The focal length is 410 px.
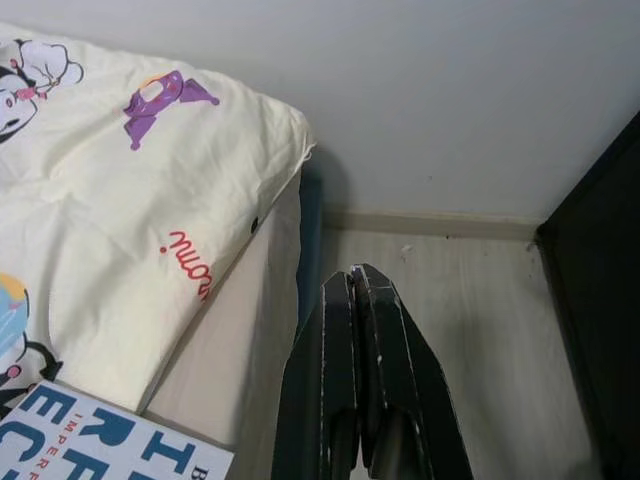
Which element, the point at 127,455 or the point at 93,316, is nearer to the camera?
the point at 127,455

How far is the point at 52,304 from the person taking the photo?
1.298 ft

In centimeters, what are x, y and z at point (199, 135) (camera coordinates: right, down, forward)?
(-15.2, -12.7, 48.6)

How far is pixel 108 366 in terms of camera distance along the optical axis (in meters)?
0.39

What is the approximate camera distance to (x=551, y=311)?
0.84 meters

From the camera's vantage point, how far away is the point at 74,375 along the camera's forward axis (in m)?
0.39

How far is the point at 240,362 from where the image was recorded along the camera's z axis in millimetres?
419

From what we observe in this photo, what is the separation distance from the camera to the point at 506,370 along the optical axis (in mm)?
809

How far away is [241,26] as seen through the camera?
55.9cm

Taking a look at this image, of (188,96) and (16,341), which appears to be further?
(188,96)

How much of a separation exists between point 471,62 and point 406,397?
1.999ft

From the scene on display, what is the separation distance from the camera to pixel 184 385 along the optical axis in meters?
0.40

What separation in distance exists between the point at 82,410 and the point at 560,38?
69.0 cm

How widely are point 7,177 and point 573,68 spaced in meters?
0.74

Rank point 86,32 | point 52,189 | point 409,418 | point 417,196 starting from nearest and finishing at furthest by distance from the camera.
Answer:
point 409,418
point 52,189
point 86,32
point 417,196

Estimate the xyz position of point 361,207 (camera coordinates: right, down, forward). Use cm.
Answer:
(7.4, -7.5, 89.6)

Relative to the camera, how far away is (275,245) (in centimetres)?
51.8

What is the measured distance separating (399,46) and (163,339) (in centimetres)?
47.7

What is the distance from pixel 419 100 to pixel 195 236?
40.8cm

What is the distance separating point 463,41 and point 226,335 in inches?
18.98

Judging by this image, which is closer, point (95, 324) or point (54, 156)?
point (95, 324)

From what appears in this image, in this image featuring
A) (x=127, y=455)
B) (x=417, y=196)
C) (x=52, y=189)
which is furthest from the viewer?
(x=417, y=196)

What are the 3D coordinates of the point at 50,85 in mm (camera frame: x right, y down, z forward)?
(-365, -207, 536)
